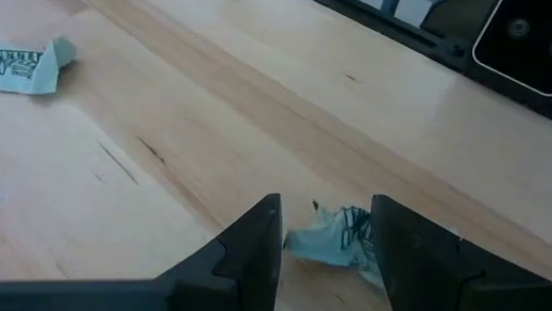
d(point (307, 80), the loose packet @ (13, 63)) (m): 0.133
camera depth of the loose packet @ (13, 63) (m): 0.159
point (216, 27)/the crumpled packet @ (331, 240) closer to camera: crumpled packet @ (331, 240)
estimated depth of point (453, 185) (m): 0.131
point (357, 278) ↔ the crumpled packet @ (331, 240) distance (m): 0.019
